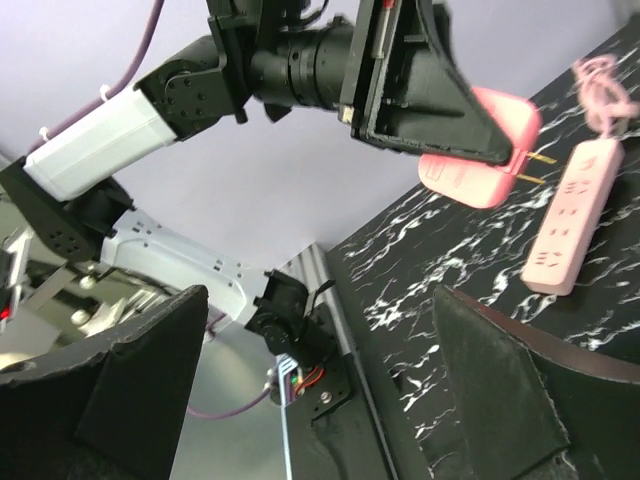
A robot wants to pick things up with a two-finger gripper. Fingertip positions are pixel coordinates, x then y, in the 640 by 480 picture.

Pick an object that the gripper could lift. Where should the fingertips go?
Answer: [[535, 234], [621, 226]]

